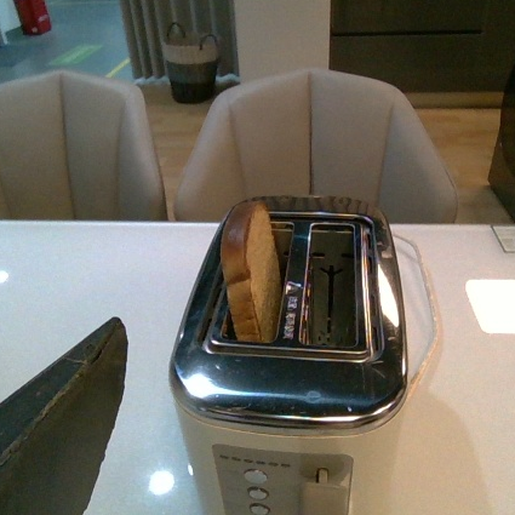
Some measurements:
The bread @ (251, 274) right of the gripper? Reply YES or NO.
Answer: NO
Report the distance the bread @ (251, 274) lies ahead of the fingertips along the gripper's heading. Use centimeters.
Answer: 19.7cm.
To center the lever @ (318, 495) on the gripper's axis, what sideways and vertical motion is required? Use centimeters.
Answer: In the gripper's frame, pointing the fingers straight at the lever @ (318, 495) calls for a shift of 1.1cm to the right and 20.5cm down.
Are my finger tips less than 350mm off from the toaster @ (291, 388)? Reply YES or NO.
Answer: YES
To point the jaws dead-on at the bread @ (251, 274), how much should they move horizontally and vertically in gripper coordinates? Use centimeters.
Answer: The in-plane displacement from the gripper axis to the bread @ (251, 274) amounts to 3.2cm to the left and 12.4cm down.
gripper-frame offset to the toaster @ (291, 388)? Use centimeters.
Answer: The gripper should go 0.5cm to the left, 14.9cm down and 11.9cm forward.
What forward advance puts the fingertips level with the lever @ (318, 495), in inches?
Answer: Close to 3.5in.
